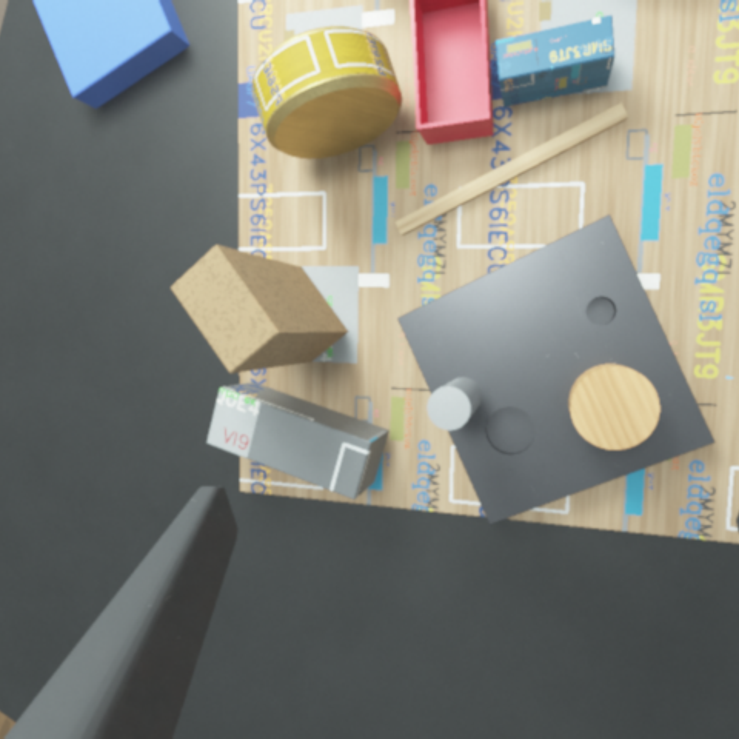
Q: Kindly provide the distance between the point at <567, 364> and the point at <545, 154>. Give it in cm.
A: 13 centimetres
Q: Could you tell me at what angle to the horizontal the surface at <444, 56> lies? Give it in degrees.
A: 0 degrees
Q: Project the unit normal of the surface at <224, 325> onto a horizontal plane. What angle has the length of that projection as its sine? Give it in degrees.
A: 0 degrees
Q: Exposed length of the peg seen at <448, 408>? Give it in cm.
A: 6 centimetres
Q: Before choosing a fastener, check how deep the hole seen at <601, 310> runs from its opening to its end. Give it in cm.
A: 1 centimetre
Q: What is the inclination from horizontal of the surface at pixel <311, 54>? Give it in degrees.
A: 12 degrees
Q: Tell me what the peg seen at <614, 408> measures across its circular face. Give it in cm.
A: 5 centimetres
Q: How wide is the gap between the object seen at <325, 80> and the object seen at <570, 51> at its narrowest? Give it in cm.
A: 6 centimetres
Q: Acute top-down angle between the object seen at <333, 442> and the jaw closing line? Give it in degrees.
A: 18 degrees
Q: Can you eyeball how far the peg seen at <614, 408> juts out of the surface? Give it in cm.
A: 2 centimetres
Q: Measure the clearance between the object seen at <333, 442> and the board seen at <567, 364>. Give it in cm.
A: 4 centimetres
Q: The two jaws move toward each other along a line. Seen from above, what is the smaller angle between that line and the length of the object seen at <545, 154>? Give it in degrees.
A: 23 degrees
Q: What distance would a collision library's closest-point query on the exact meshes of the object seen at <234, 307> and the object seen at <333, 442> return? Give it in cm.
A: 3 centimetres
